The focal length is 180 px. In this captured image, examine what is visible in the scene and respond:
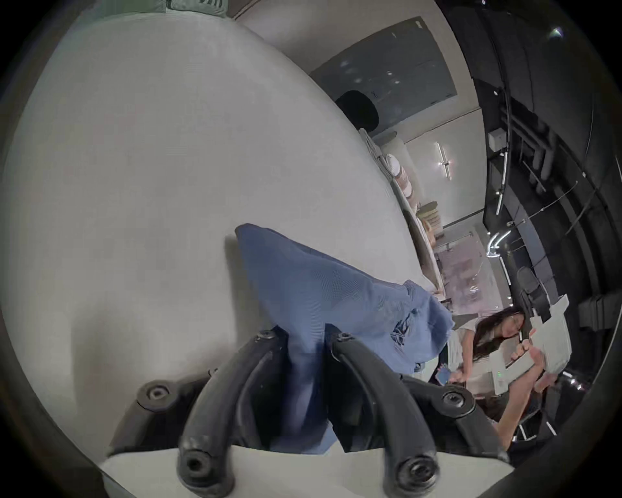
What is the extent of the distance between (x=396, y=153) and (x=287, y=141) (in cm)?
315.4

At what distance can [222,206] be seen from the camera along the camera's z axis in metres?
0.112

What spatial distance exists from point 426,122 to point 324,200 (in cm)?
345.0

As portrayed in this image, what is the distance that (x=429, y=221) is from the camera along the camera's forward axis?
172.67 inches

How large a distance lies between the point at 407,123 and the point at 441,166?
4.445 feet

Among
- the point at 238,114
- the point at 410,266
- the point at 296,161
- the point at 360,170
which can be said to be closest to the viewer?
the point at 238,114

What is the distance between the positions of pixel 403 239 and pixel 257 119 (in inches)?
26.27

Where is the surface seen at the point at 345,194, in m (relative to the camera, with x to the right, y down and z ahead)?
(0.060, -0.096, 0.310)

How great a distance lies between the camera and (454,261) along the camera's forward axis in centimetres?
534.4

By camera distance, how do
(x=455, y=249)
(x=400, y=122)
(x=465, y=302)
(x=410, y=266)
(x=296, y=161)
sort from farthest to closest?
(x=455, y=249)
(x=465, y=302)
(x=400, y=122)
(x=410, y=266)
(x=296, y=161)

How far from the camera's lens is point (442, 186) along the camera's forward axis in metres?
3.431

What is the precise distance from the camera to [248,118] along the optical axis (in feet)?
0.554

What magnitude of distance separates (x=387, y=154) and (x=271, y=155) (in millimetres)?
3143

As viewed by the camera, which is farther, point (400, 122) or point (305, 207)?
point (400, 122)

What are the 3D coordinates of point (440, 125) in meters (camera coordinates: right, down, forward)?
(2.235, -2.137, 2.201)

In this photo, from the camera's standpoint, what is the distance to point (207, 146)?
115 mm

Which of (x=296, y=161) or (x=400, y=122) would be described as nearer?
(x=296, y=161)

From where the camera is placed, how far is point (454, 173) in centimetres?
306.4

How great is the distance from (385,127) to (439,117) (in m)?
1.038

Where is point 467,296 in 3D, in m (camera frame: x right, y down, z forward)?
(5.256, 1.610, 4.612)

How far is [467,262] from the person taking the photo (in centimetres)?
489.1

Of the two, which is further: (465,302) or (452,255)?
(452,255)

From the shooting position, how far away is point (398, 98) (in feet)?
6.390
